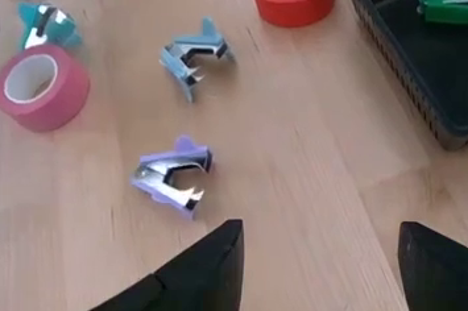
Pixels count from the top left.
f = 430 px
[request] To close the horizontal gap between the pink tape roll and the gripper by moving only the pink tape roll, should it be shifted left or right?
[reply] Right
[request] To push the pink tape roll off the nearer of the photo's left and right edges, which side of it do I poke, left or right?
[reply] Right
